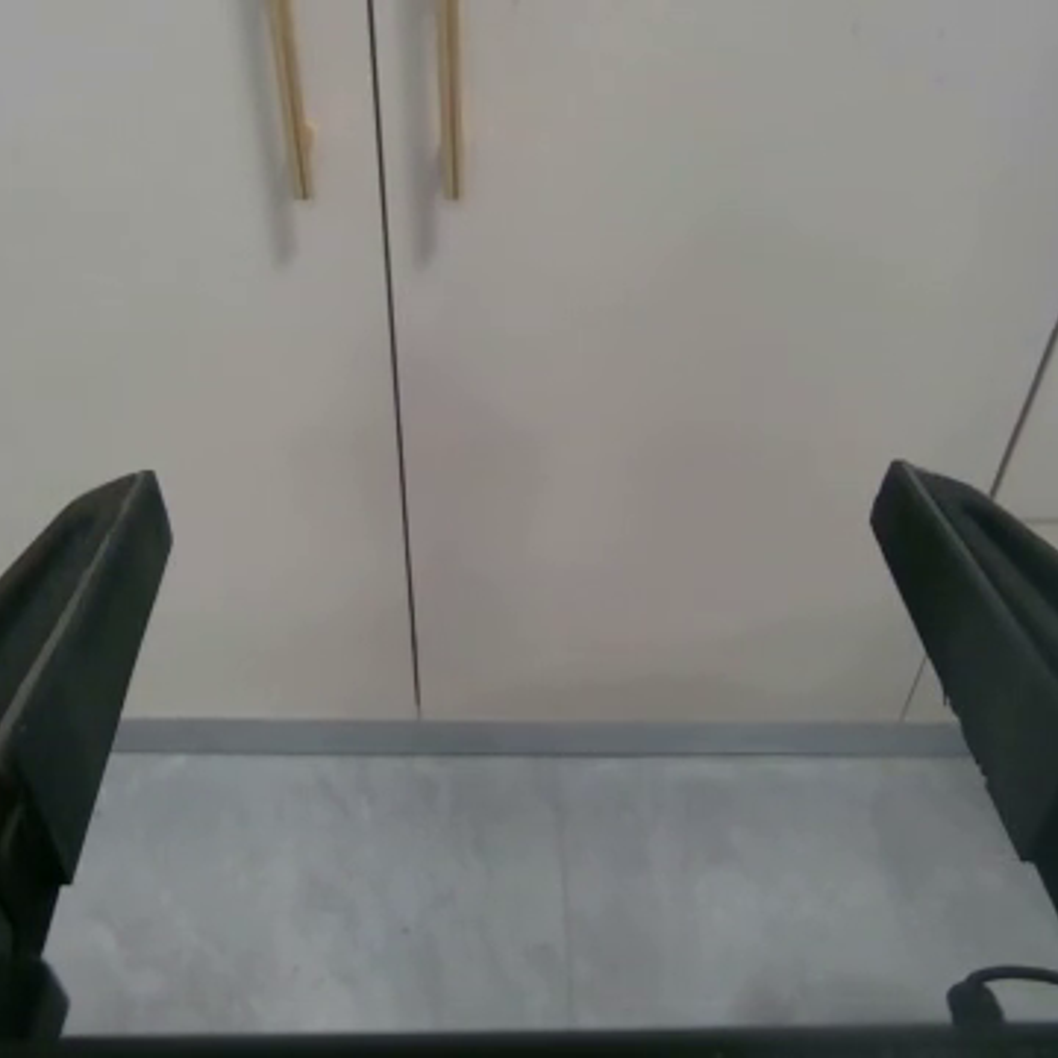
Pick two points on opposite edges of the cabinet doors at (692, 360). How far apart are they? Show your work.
Actual span ≈ 39.2 cm
Opposite edges: (401, 360), (1035, 360)
Span in the image = 1035 − 401 = 634 px
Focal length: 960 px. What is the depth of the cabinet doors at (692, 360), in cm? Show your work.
Depth = focal length × actual span / span in the image = 960 × 39.2 / 634 = 59.4 cm
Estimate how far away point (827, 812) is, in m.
0.855
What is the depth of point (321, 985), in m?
0.740
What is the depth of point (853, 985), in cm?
73.3
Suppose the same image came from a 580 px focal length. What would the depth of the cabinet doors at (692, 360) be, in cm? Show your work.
Depth = focal length × actual span / span in the image = 580 × 39.2 / 634 = 35.9 cm
